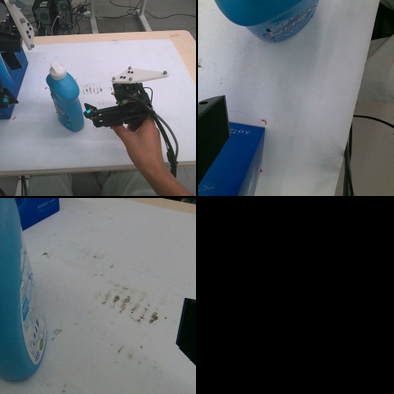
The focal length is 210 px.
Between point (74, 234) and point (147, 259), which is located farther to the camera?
point (74, 234)

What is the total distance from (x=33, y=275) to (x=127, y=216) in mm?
223

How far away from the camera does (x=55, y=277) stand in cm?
27.1

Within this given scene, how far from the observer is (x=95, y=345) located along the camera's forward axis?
0.675 ft

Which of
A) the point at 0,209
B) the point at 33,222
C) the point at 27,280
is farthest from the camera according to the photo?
the point at 33,222

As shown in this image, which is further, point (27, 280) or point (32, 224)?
point (32, 224)

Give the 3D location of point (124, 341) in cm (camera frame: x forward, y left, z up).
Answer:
(21.1, -2.4, -4.4)

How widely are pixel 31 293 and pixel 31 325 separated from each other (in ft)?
0.079

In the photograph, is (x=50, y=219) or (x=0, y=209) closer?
(x=0, y=209)

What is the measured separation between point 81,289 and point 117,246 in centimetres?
10.7

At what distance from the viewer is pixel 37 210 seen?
1.194ft

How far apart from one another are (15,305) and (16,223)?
4.9 centimetres

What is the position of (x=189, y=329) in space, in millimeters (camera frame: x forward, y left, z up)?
(98, -39, -15)

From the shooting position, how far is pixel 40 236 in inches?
13.53

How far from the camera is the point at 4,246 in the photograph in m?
0.100

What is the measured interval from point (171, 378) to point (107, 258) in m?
0.175

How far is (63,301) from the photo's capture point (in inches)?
9.54

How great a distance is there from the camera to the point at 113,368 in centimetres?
19.1

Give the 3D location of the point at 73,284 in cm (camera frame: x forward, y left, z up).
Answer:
(26.4, 3.2, 1.5)

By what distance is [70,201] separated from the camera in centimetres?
44.9

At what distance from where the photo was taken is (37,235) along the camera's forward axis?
345 mm

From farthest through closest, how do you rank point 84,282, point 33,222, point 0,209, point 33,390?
point 33,222, point 84,282, point 33,390, point 0,209

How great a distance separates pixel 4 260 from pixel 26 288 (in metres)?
0.035
